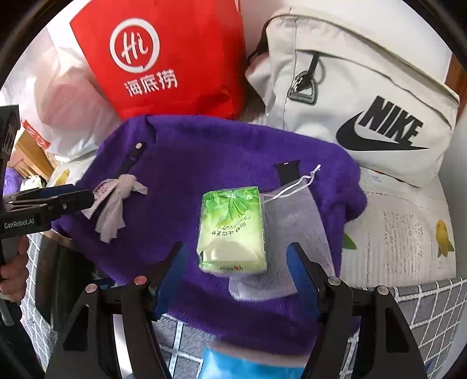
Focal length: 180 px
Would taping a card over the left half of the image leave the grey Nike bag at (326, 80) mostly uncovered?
yes
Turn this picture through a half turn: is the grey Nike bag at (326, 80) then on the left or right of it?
left
